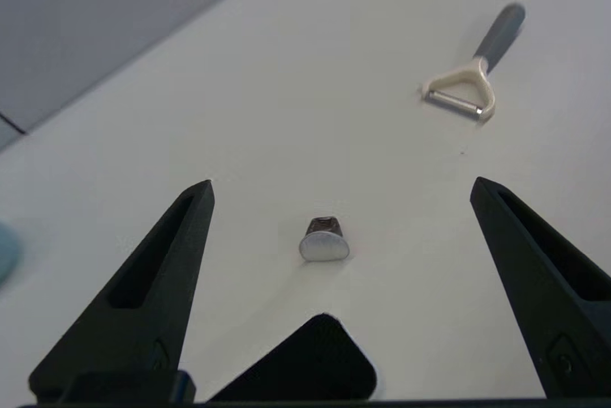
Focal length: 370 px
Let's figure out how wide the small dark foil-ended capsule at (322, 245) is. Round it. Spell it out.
three centimetres
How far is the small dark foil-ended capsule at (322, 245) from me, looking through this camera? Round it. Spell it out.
twenty-six centimetres
